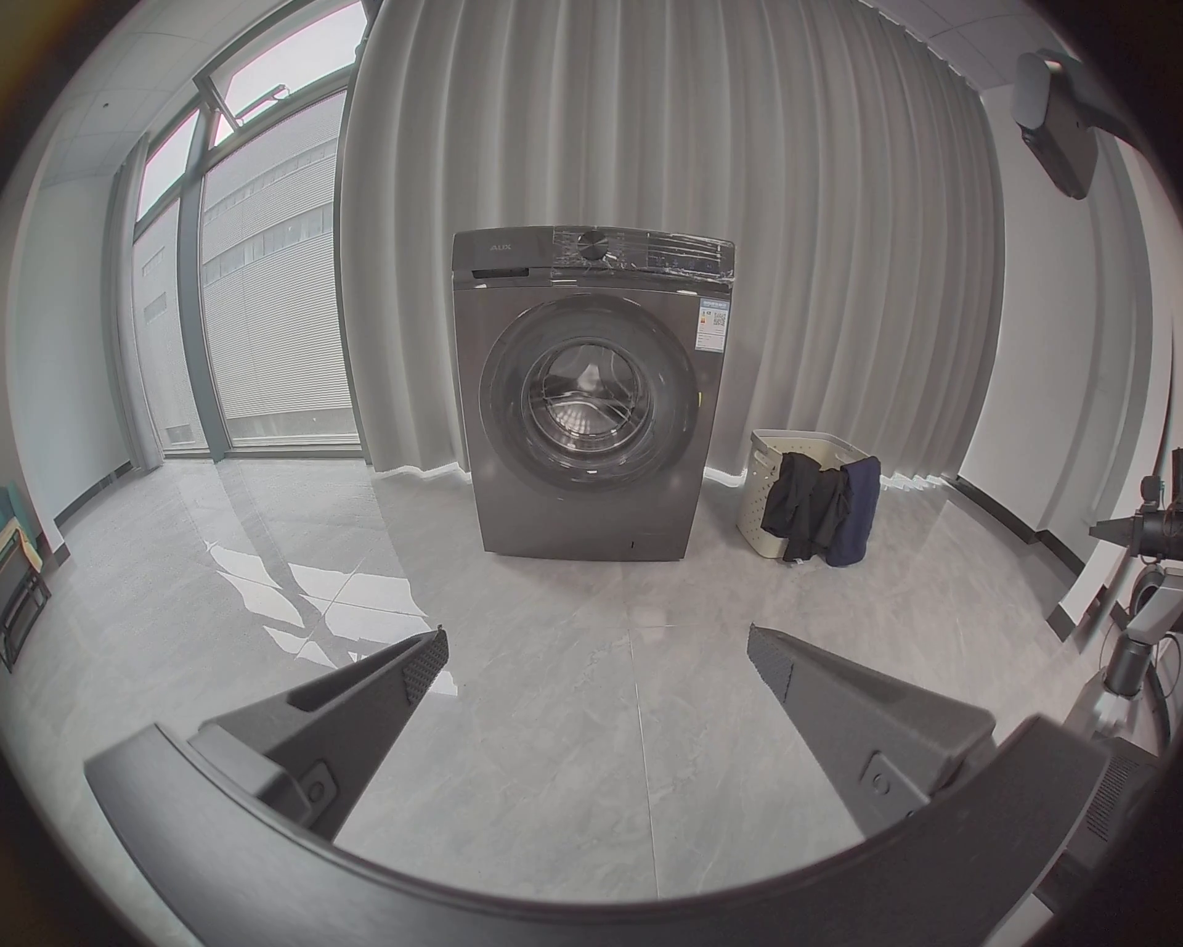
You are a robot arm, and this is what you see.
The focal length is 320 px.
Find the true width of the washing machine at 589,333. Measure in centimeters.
The washing machine at 589,333: about 58.5 centimeters.

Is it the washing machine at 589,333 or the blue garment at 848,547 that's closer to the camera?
The washing machine.

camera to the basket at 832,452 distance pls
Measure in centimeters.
About 99.3 centimeters.

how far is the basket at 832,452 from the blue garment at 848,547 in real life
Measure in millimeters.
354 millimeters or so.

